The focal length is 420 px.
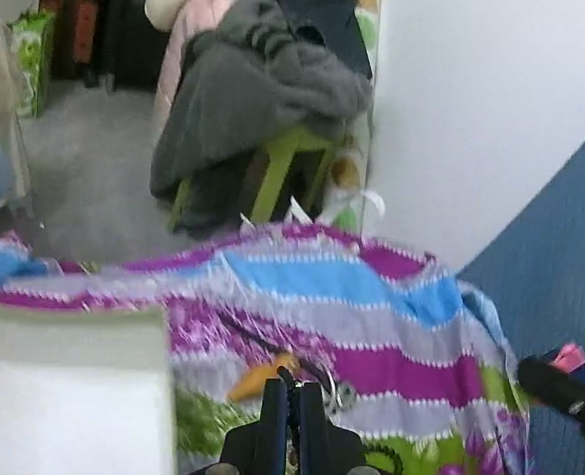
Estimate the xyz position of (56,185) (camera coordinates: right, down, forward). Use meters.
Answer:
(-0.681, -0.167, 1.083)

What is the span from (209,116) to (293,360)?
567 millimetres

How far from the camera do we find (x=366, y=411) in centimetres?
42.1

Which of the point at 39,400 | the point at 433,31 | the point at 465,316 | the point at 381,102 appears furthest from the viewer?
the point at 381,102

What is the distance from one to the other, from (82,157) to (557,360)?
1339 millimetres

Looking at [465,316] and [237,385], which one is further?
[465,316]

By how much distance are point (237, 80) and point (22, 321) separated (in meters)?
0.625

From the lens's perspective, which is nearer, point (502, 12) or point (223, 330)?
point (223, 330)

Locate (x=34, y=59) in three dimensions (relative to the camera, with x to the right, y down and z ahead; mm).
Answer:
(-834, -607, 1104)

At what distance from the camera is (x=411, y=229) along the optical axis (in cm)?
82.3

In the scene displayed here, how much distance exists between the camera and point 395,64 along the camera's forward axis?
916mm

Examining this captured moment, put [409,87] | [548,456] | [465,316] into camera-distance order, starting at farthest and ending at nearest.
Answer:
1. [409,87]
2. [465,316]
3. [548,456]

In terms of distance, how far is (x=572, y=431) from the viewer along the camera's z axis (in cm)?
37.3

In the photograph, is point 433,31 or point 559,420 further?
point 433,31

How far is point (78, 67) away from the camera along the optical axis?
144.4cm

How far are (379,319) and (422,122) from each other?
0.490 meters

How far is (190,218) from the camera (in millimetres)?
1053

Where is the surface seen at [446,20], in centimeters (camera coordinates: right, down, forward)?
(31.5, -46.0, 75.3)

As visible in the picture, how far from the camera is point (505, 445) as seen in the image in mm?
408

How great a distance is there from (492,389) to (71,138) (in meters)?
1.365

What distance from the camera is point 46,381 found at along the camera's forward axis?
32.2 cm

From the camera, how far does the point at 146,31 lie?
1.325m

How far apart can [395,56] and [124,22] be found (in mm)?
984
